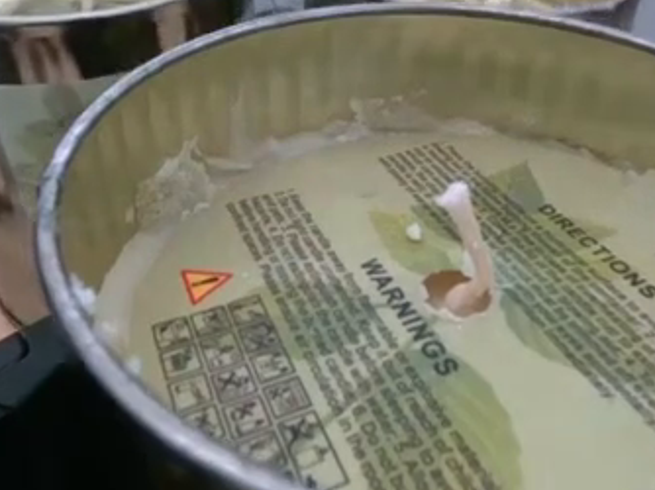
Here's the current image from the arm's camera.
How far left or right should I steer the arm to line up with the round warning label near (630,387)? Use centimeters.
2.5 cm right
